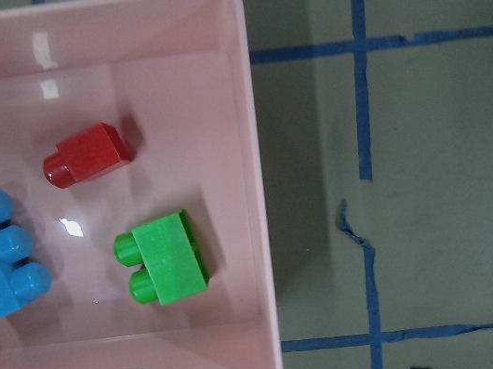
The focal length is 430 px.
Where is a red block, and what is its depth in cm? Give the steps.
Location: (92, 152)
Edge pixels: (45, 176), (120, 138)
Size in pixels = √((120 − 45)² + (176 − 138)²) = 84 px
Real size ≈ 6.0 cm
Distance from the camera = focal length × real size ÷ size in pixels = 430 × 6.0 ÷ 84 = 30.7 cm
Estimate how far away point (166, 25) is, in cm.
27.3
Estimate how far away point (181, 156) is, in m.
0.34
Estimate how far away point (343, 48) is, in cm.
33.1
